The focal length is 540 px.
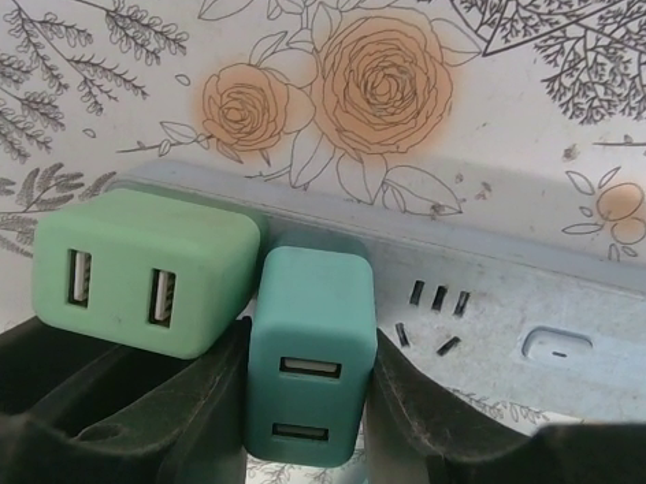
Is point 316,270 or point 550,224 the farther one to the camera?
point 550,224

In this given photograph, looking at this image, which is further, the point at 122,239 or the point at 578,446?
the point at 122,239

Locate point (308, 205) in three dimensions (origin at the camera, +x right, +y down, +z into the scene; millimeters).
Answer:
(-4, -10, 158)

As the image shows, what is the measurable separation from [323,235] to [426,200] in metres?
0.04

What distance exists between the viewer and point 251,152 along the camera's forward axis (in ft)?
0.56

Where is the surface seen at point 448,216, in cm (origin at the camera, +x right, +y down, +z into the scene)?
(3.9, -0.8, 17.0)

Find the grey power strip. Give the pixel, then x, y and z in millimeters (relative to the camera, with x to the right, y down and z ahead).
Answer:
[559, 319], at (65, 21, 147)

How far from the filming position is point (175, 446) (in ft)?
0.23

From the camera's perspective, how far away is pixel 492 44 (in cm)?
14.9

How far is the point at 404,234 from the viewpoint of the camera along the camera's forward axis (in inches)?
5.87

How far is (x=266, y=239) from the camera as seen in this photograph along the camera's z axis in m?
0.15

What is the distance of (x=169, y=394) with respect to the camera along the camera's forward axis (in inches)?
3.61

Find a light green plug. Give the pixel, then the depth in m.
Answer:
(143, 270), 0.110 m

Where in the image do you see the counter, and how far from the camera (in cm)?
(39,66), 16.9 cm

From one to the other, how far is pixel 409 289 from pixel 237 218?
51 mm

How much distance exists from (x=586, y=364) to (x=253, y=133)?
0.12 m

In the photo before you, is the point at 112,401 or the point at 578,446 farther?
the point at 112,401

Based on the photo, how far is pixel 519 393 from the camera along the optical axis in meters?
0.16

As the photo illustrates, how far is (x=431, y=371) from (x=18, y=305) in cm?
16.0

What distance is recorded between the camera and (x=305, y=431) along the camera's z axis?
12.1cm
